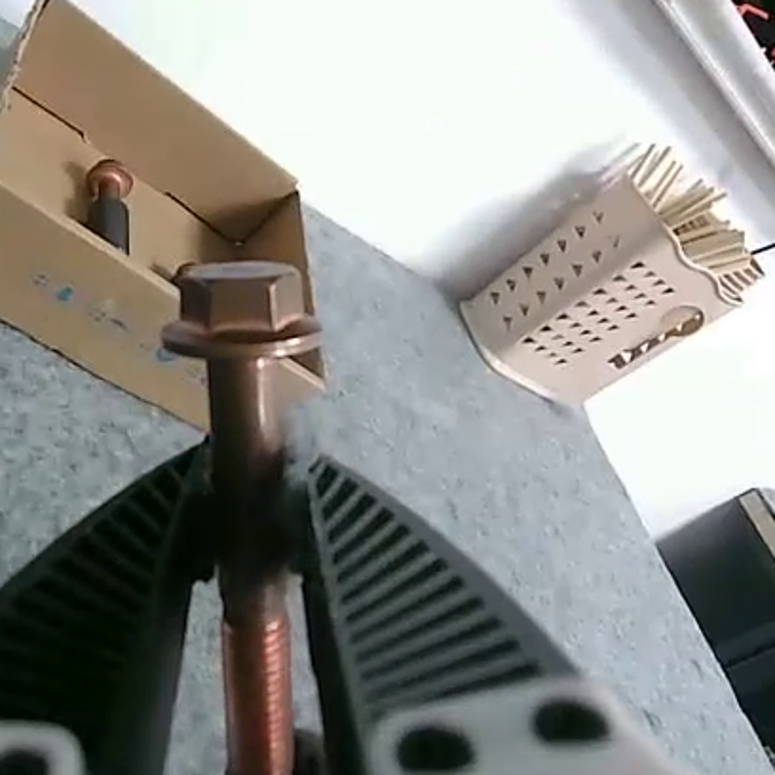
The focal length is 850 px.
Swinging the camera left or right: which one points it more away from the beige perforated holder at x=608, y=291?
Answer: left
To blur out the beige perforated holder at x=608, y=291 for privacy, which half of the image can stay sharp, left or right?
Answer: left
